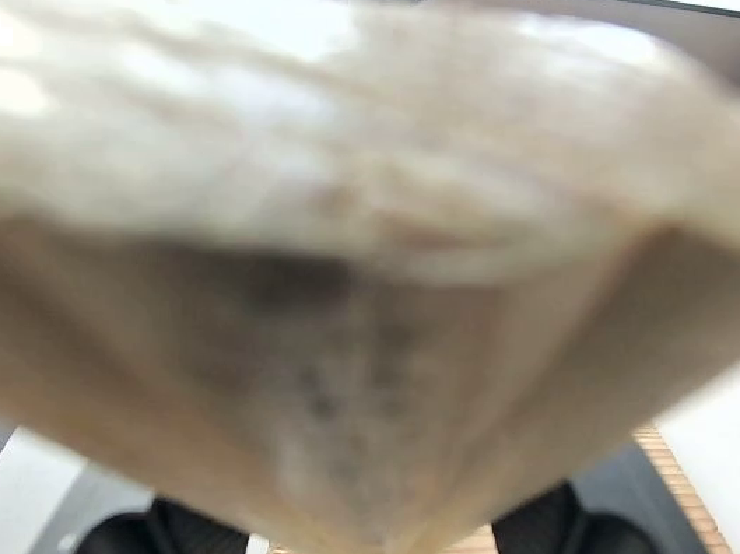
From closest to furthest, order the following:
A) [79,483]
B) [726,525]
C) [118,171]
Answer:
[118,171], [79,483], [726,525]

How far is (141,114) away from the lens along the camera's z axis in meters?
0.039

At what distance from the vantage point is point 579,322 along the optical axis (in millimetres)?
41

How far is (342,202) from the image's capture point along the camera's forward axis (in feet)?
0.128

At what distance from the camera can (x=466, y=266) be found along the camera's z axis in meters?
0.040

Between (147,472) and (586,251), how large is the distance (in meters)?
0.059

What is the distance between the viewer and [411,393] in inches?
1.92

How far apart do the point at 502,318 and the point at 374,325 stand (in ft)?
0.042

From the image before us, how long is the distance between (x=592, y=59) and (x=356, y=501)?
6.1cm

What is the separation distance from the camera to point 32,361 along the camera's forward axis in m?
0.037

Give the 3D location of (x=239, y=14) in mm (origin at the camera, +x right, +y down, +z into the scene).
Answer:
(-12, -25, 42)

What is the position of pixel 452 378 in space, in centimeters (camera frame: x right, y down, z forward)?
(0.9, 1.2, 4.8)

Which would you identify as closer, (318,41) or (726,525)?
(318,41)

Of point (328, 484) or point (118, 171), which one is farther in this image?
point (328, 484)

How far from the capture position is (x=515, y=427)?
2.12 inches

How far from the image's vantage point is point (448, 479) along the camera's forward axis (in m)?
0.060
